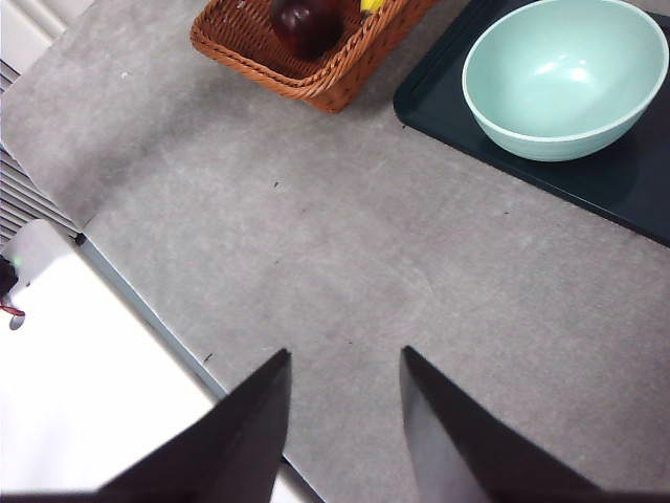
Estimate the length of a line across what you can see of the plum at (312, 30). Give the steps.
Physical size ≈ 6.5 cm
Edges: (274, 30), (342, 30)
Apparent size = 342 - 274 = 68 px
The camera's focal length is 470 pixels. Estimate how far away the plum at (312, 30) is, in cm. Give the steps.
Depth = focal length · physical size / apparent size = 470 · 6.5 / 68 = 44.9 cm
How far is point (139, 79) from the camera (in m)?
0.557
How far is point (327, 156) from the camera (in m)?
0.413
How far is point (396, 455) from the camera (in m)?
0.294
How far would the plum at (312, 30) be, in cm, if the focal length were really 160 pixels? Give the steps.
Depth = focal length · physical size / apparent size = 160 · 6.5 / 68 = 15.3 cm
